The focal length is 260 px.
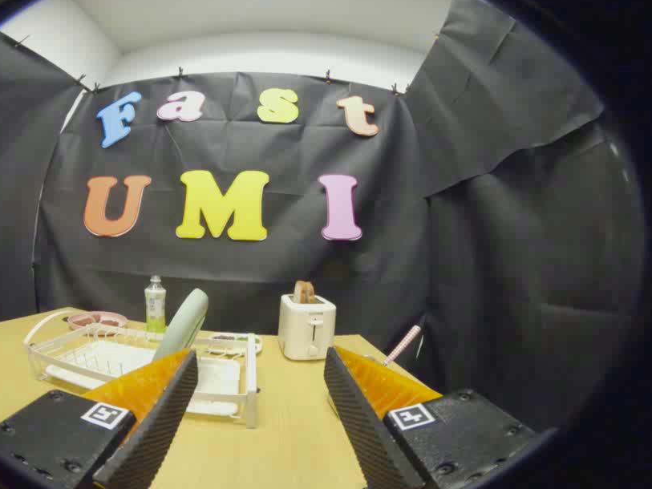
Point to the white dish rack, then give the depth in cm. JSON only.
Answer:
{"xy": [130, 357], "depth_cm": 38.2}

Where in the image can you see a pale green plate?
(183, 323)

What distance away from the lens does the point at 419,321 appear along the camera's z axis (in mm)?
1022

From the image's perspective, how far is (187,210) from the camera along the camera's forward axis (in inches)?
33.06

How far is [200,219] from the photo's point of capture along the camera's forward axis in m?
0.854

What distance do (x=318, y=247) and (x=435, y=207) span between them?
21.43 inches

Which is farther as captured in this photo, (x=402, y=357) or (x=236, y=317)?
(x=402, y=357)

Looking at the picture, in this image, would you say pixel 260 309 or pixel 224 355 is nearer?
pixel 224 355

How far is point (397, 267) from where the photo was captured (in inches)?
40.86

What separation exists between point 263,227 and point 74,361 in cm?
78.2

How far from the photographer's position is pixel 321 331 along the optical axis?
57.9 cm

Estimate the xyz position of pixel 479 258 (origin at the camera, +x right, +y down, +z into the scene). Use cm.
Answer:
(53.7, 4.8, 76.6)

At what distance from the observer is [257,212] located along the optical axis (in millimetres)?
921

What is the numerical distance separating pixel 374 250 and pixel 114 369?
96.9 centimetres

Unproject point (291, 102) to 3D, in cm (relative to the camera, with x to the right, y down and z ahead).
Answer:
(-11.7, -76.2, 102.7)

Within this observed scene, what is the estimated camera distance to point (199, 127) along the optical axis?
88.2 cm

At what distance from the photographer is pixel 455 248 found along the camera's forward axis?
2.944 feet

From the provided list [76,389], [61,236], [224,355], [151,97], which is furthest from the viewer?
[151,97]

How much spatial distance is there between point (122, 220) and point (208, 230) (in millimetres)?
360
